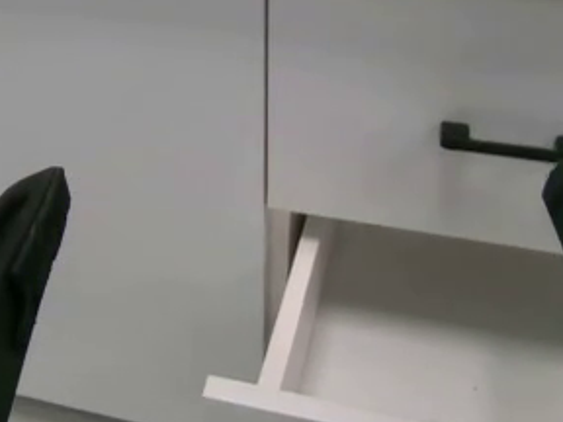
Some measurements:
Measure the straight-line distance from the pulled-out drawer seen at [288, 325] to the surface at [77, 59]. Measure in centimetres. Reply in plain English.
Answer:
~27.4 centimetres
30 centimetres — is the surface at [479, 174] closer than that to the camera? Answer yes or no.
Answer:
no
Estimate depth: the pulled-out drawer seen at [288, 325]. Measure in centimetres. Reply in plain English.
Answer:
Maybe 52.6 centimetres.
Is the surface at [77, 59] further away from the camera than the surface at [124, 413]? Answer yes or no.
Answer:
no
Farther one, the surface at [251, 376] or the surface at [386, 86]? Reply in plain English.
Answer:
The surface at [251, 376].
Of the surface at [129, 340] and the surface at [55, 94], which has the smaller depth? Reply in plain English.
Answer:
The surface at [55, 94] sits closer.
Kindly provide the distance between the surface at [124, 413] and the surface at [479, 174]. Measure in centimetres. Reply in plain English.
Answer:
57.1 centimetres
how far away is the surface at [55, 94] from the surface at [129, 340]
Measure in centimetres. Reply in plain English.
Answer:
31.7 centimetres or so.
